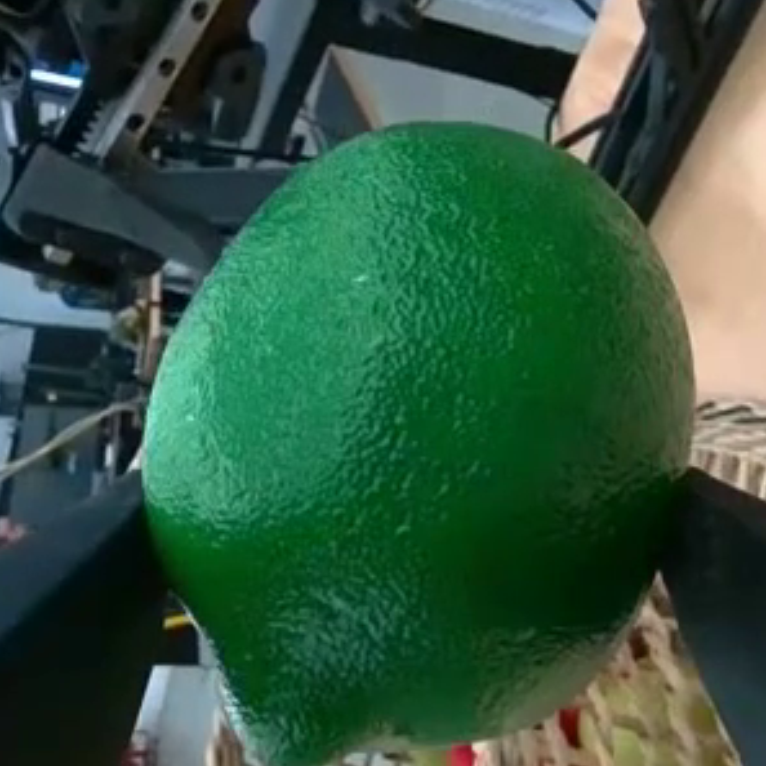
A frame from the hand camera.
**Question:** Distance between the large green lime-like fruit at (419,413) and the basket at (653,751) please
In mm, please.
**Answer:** 295

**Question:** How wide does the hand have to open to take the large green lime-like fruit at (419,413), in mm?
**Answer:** 59

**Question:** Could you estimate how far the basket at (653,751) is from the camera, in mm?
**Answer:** 314

